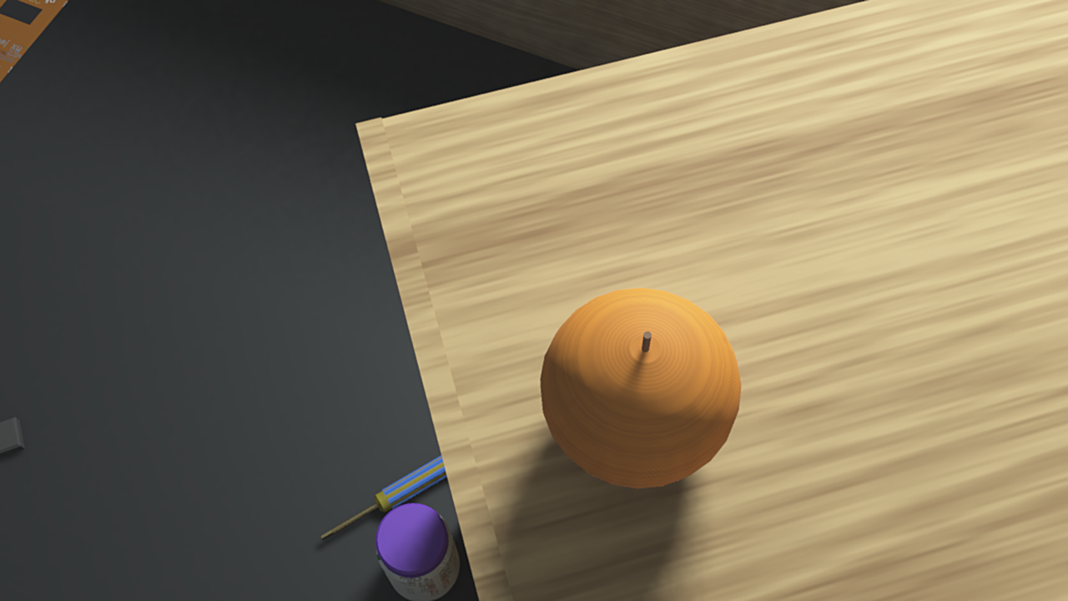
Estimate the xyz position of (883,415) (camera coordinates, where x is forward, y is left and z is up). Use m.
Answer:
(0.408, -0.127, -0.042)

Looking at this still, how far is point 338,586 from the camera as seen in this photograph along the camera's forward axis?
958 mm

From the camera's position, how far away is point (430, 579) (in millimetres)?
888

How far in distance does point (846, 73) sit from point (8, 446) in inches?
33.02

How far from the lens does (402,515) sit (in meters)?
0.888

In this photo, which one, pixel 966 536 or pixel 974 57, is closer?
pixel 966 536

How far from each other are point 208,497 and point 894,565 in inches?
29.30

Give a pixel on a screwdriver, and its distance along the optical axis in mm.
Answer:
(400, 492), 976 mm

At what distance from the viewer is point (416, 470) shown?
0.990m

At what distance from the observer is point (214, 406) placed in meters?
1.037

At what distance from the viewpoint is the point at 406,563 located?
870 millimetres

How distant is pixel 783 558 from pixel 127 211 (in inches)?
36.18

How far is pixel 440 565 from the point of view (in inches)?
34.89

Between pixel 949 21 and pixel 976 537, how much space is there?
0.758 ft

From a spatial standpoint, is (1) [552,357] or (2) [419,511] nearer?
(1) [552,357]

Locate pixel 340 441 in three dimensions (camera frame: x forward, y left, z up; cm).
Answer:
(101.8, 17.6, -12.8)

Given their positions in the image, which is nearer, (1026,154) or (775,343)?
(775,343)

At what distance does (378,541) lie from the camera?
879 millimetres
